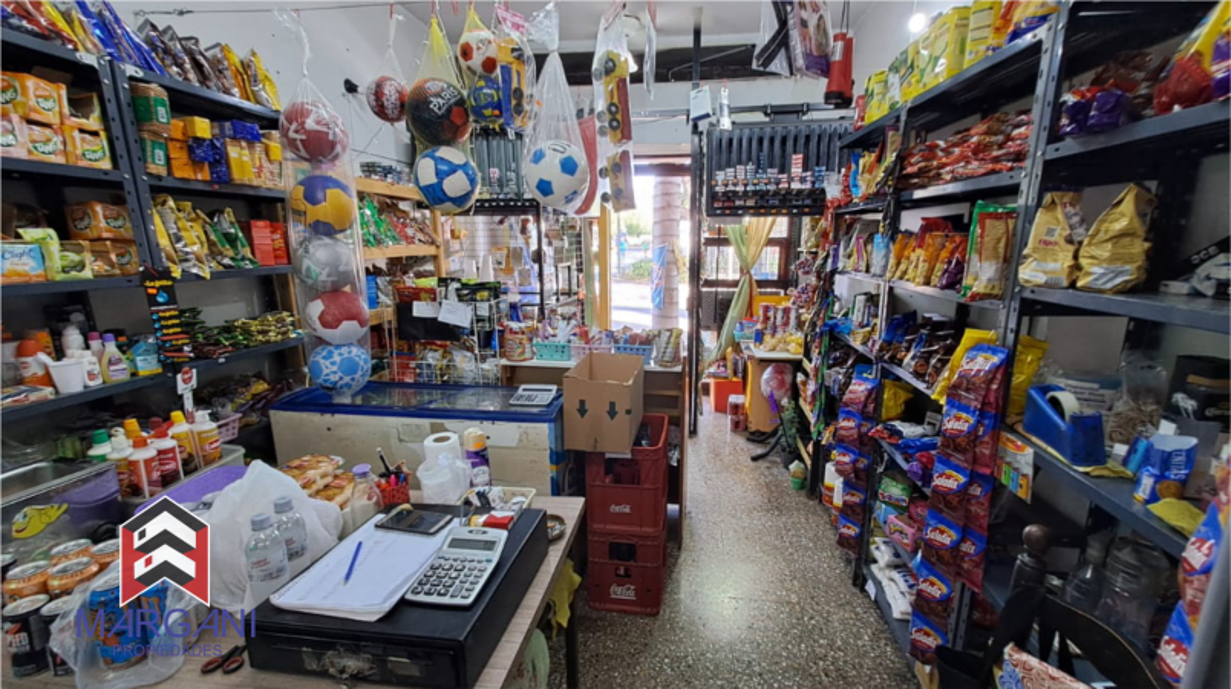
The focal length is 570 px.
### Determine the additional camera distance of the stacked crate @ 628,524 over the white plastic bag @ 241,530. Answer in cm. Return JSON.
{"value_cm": 97}

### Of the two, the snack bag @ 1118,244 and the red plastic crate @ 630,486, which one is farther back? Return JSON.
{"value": "red plastic crate"}

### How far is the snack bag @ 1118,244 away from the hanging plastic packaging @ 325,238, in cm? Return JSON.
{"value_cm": 235}

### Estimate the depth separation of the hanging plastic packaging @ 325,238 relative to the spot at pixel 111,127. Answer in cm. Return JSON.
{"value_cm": 42}

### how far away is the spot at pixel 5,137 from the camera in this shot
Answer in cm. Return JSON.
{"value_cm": 148}

